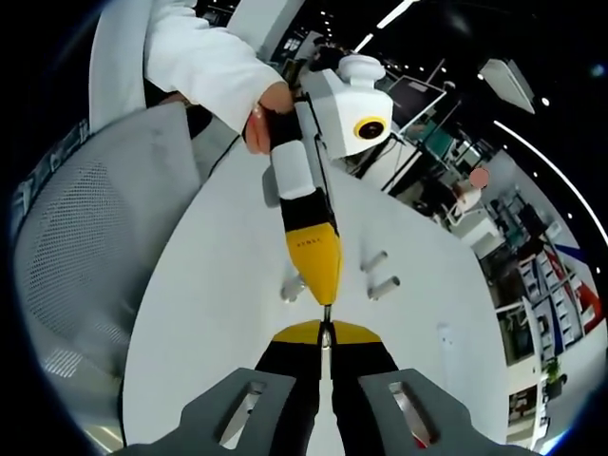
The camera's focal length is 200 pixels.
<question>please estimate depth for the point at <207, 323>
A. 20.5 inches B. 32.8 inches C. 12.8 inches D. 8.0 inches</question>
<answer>D</answer>
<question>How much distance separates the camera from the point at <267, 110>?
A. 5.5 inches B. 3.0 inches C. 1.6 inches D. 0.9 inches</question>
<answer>A</answer>
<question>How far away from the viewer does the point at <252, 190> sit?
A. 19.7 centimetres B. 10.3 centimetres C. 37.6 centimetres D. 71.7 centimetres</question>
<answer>C</answer>
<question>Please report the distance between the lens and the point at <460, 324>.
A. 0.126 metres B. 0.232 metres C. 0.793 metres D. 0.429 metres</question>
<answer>D</answer>
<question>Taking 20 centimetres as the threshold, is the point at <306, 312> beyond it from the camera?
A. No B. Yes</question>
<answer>B</answer>
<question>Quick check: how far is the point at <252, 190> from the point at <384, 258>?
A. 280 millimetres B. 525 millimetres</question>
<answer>A</answer>
